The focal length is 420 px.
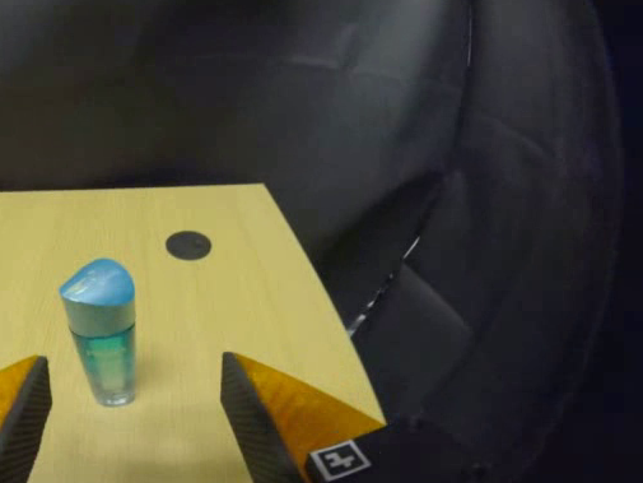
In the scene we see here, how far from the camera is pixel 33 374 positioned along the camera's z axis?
0.109 m

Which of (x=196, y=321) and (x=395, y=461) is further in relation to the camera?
(x=196, y=321)

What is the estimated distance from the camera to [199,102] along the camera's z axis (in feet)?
1.877

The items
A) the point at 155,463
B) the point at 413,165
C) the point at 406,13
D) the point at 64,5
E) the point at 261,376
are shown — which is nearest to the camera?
the point at 261,376

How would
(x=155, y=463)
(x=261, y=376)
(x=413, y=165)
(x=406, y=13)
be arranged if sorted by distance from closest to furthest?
(x=261, y=376), (x=155, y=463), (x=406, y=13), (x=413, y=165)

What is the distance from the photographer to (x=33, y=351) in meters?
0.314

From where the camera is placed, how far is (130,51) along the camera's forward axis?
483 millimetres

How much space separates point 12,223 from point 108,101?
25.1cm

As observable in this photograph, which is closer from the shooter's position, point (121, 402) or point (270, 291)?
point (121, 402)

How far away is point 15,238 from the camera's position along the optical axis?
1.421 feet

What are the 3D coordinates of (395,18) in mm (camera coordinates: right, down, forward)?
(162, -393, 603)

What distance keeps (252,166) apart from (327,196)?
162 mm

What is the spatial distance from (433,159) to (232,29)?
0.458 meters

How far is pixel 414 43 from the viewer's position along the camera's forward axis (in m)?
0.641

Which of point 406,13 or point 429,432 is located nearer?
point 429,432

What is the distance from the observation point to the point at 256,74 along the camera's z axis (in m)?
0.578

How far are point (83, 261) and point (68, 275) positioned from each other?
3.2 cm

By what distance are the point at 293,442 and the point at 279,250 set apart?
0.447 meters

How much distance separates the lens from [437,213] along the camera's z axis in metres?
0.819

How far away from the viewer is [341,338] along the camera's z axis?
17.32 inches

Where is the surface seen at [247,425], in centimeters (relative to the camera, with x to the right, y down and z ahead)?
(-1.8, 6.6, 12.1)

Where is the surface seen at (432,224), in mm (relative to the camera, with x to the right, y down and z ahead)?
(230, -34, 834)

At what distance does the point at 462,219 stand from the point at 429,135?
0.596 ft
